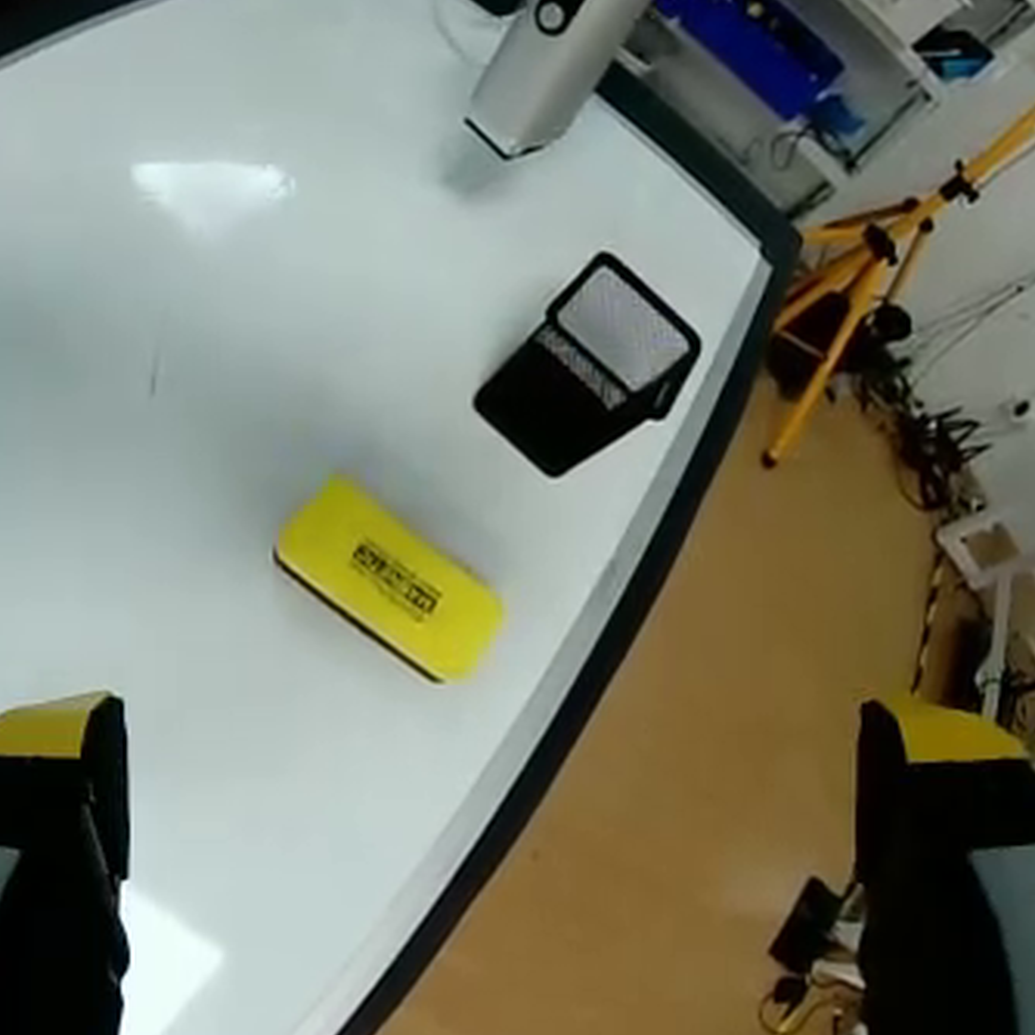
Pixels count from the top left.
The width of the black holder is seventy-three millimetres.
End to end, the yellow eraser spans about one hundred eight millimetres.
The longest side of the black holder is approximately one hundred nineteen millimetres.
